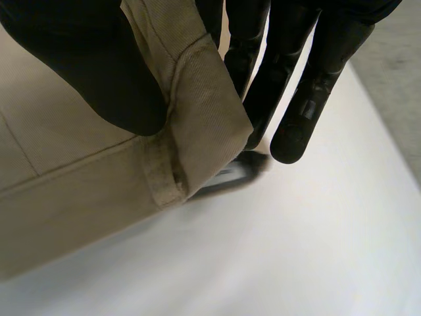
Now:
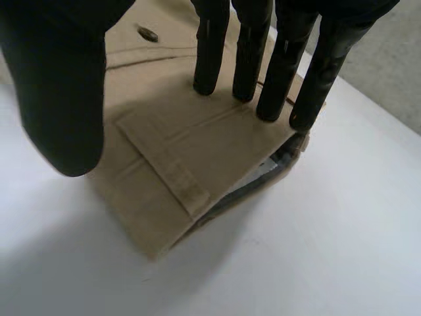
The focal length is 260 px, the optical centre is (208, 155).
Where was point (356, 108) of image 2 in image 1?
[363, 132]
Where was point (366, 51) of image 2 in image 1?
[402, 78]
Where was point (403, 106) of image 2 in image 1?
[411, 144]
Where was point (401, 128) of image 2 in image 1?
[398, 165]
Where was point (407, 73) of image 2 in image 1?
out of view
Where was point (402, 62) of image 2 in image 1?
out of view
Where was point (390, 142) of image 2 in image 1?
[377, 175]
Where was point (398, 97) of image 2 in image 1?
[410, 135]
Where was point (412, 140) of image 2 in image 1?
[401, 179]
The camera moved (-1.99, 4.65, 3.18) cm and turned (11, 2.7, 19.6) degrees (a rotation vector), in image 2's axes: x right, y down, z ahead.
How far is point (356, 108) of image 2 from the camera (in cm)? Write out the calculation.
Same point in image 1: (363, 132)
Lens distortion: small
With the camera's turn undone = (363, 132) rotated by (-11, -2.7, -19.6) degrees = (337, 134)
Disparity in y = 134 − 108 = 26 px
Pixels from centre = 134 − 155 = -21 px
Depth = (focal length × move down − pixels from centre × move ahead) / disparity = (260 × 4.65 − (-21) × 3.18) / 26 = (1209 − (-66.78)) / 26 = 1275.78 / 26 = 49.1 cm
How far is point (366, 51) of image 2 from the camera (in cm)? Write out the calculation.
Same point in image 1: (402, 78)
Lens distortion: small
With the camera's turn undone = (402, 78) rotated by (-11, -2.7, -19.6) degrees = (348, 78)
Disparity in y = 78 − 51 = 27 px
Pixels from centre = 78 − 155 = -77 px
Depth = (focal length × move down − pixels from centre × move ahead) / disparity = (260 × 4.65 − (-77) × 3.18) / 27 = (1209 − (-244.86)) / 27 = 1453.86 / 27 = 53.8 cm
